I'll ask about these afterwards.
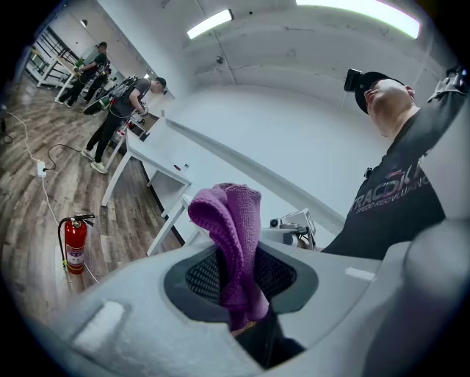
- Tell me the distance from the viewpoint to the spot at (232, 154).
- 4.8 feet
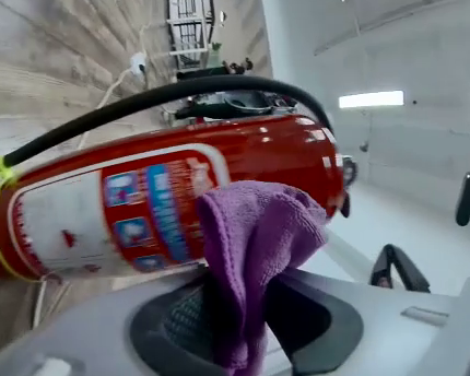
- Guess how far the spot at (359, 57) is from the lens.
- 6.9 feet
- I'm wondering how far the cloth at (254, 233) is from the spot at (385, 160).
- 10.4 feet
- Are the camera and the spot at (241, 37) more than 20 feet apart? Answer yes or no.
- no
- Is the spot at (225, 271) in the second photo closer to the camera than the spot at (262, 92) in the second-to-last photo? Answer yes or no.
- yes
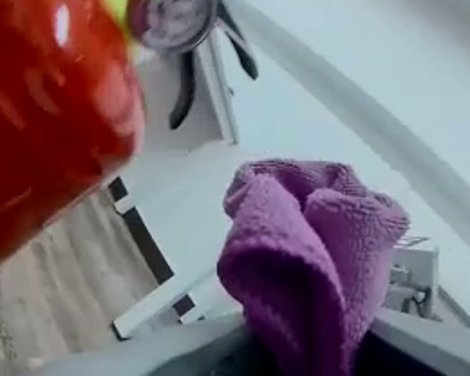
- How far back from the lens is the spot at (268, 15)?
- 5.6 feet
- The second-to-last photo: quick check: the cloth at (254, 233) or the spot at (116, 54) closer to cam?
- the cloth at (254, 233)
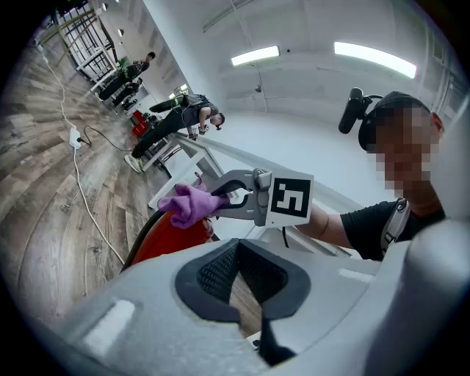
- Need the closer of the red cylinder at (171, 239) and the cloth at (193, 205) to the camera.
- the cloth
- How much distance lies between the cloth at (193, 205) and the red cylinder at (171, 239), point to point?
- 0.4 feet
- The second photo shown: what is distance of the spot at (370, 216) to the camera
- 5.7 feet
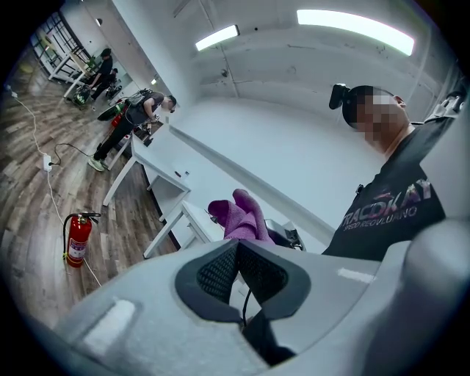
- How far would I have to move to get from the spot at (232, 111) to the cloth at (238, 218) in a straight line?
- 8.0 feet
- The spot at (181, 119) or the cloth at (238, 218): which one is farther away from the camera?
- the spot at (181, 119)
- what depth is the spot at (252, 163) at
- 4.5 feet
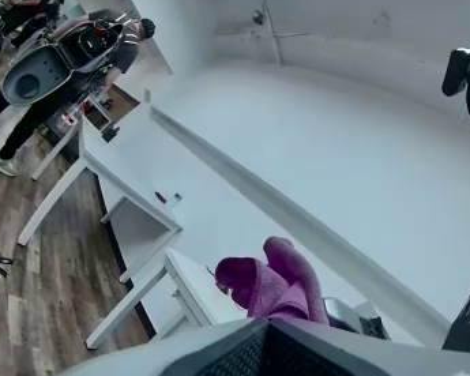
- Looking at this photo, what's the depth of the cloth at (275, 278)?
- 0.5 feet
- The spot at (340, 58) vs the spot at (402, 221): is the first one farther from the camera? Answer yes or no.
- yes
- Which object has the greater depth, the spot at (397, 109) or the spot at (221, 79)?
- the spot at (221, 79)
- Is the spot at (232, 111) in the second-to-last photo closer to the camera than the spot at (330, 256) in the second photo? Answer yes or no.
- no
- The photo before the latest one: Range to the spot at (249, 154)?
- 4.7 feet
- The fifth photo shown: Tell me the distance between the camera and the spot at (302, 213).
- 3.4 feet
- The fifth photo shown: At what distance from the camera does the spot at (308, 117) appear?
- 4.8 feet
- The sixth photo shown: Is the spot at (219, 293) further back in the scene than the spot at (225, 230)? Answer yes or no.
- no
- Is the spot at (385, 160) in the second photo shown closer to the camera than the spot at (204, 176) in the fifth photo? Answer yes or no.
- no
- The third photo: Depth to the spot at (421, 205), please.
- 3.7 feet
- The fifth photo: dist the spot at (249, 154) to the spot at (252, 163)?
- 0.6 feet
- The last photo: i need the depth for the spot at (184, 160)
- 7.2 feet
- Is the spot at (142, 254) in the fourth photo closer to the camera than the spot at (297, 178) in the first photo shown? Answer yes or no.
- yes
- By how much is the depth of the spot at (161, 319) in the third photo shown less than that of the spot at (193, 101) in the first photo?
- 4.4 feet
